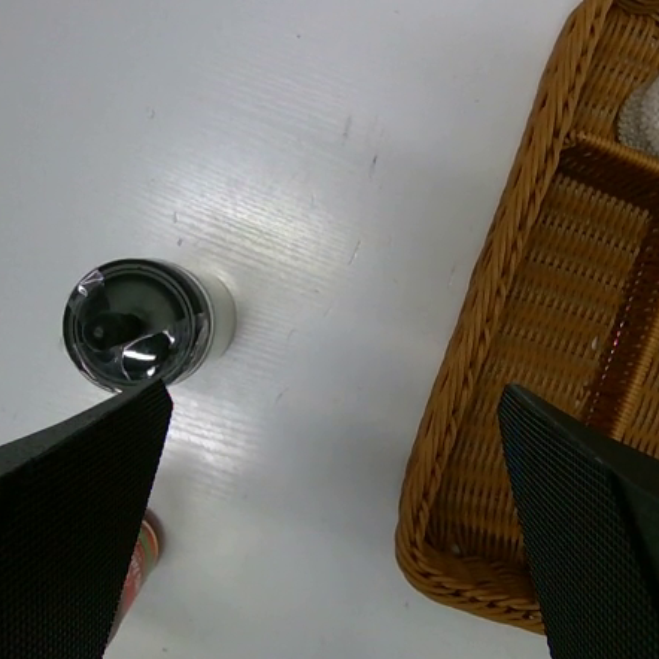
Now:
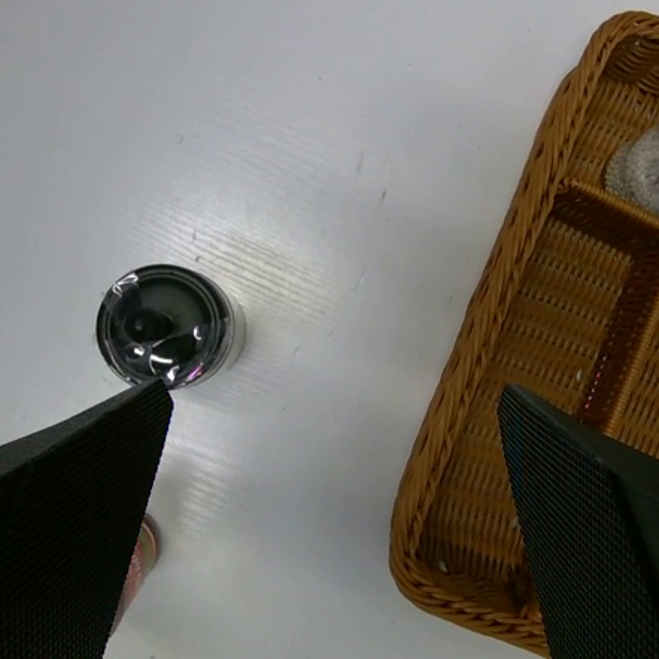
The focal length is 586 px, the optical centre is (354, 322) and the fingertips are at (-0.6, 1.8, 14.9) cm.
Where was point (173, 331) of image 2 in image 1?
[144, 331]
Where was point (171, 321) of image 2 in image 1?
[141, 320]
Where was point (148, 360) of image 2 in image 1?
[120, 363]
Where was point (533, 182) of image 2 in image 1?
[536, 137]
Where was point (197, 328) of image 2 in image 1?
[170, 327]
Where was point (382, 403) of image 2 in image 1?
[385, 383]
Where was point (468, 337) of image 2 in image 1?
[472, 311]
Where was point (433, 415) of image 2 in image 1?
[437, 395]
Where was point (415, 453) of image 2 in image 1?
[420, 436]
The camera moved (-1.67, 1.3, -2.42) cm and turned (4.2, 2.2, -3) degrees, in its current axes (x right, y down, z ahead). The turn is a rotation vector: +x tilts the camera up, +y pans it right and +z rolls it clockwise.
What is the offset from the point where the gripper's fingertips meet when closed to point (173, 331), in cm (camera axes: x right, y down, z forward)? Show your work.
Match in image 1: (144, 331)
Lens distortion: small
Without the rotation = (144, 331) rotated by (-4.2, -2.2, 3) degrees = (116, 363)
Shift in x = 116 - 173 = -57 px
Pixels from centre = 116 - 354 = -238 px
Depth = (focal length * move right - pixels from centre * move ahead) / shift = (586 * (-1.67) - (-238) * (-2.42)) / (-57) = (-978.62 - 575.96) / (-57) = -1554.58 / (-57) = 27.3 cm
Right of the camera = (x - centre x) * depth / focal length = (173 - 354) * 27.3 / 586 = -8.4 cm
Down from the camera = (y - centre y) * depth / focal length = (331 - 322) * 27.3 / 586 = 0.4 cm
From the fingertips = (right, down, depth) - fingertips = (-8.4, 0.4, 27.3) - (-0.6, 1.8, 14.9) = (-7.8, -1.4, 12.4) cm
Between the fingers? no
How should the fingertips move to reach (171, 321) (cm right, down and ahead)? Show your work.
Match in image 1: (141, 320)
Lens distortion: small
Without the rotation = (141, 320) rotated by (-4.2, -2.2, 3) degrees = (114, 351)
Shift in x = 114 - 171 = -57 px
Pixels from centre = 114 - 354 = -240 px
Depth = (focal length * move right - pixels from centre * move ahead) / shift = (586 * (-1.67) - (-240) * (-2.42)) / (-57) = (-978.62 - 580.8) / (-57) = -1559.42 / (-57) = 27.4 cm
Right of the camera = (x - centre x) * depth / focal length = (171 - 354) * 27.4 / 586 = -8.6 cm
Down from the camera = (y - centre y) * depth / focal length = (321 - 322) * 27.4 / 586 = 0.0 cm
From the fingertips = (right, down, depth) - fingertips = (-8.6, 0.0, 27.4) - (-0.6, 1.8, 14.9) = (-8.0, -1.8, 12.5) cm
Between the fingers? no
